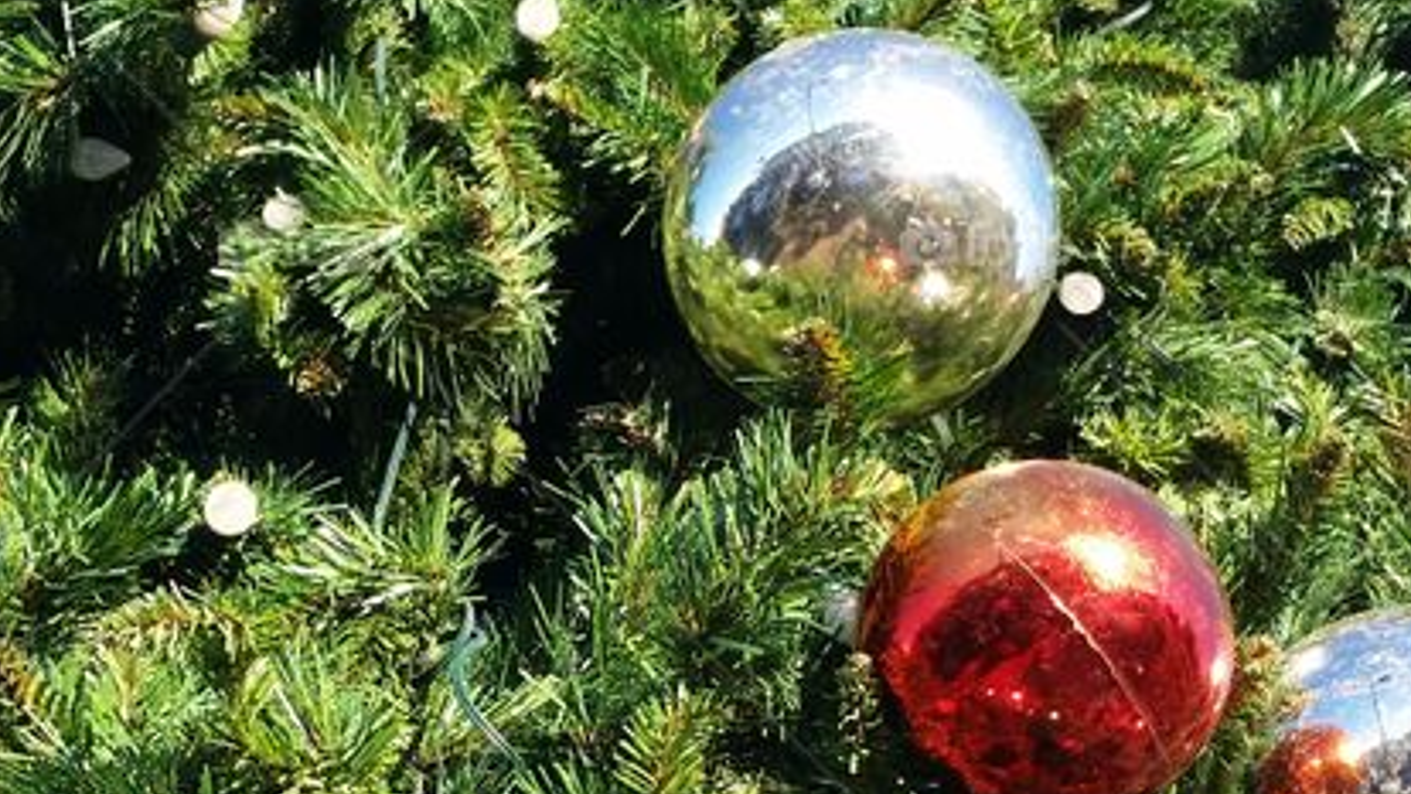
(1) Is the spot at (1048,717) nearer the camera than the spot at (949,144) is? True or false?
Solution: True
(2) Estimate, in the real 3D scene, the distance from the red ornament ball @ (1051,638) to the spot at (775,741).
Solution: About 0.132 metres
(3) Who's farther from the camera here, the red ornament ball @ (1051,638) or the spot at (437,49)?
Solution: The spot at (437,49)
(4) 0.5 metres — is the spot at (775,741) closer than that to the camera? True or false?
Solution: False
